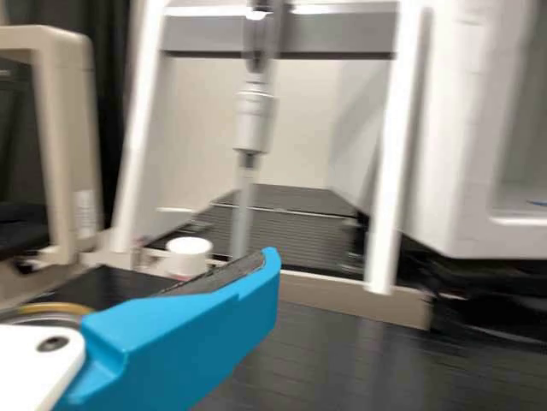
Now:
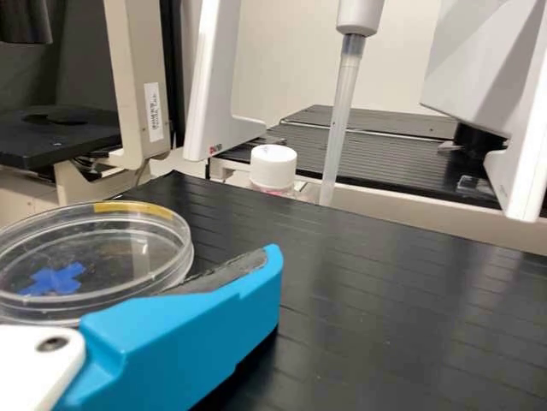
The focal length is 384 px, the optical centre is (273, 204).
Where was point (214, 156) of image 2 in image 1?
[141, 246]
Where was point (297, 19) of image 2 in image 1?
[228, 108]
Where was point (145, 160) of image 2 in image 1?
[76, 256]
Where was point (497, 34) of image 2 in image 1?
[364, 142]
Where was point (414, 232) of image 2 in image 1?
[295, 308]
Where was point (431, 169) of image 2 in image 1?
[329, 248]
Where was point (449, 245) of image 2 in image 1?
[318, 318]
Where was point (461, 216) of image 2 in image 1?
[344, 288]
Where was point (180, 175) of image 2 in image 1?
[106, 268]
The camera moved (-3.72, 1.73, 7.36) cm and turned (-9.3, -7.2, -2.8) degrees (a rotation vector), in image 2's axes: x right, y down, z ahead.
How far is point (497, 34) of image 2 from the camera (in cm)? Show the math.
In image 1: (364, 142)
Lens distortion: small
With the camera's turn undone = (364, 142) rotated by (9.3, 7.2, 2.8) degrees = (427, 78)
Parallax in x = 427 - 497 = -70 px
Pixels from centre = 427 - 273 = 154 px
Depth = (focal length * move right - pixels from centre * move ahead) / parallax = (384 * (-3.72) - 154 * 7.36) / (-70) = (-1428.48 - 1133.44) / (-70) = -2561.92 / (-70) = 36.6 cm
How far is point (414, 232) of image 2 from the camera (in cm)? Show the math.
In image 1: (295, 308)
Lens distortion: small
With the camera's turn undone = (295, 308) rotated by (9.3, 7.2, 2.8) degrees = (339, 246)
Parallax in x = 339 - 414 = -75 px
Pixels from centre = 339 - 273 = 66 px
Depth = (focal length * move right - pixels from centre * move ahead) / parallax = (384 * (-3.72) - 66 * 7.36) / (-75) = (-1428.48 - 485.76) / (-75) = -1914.24 / (-75) = 25.5 cm
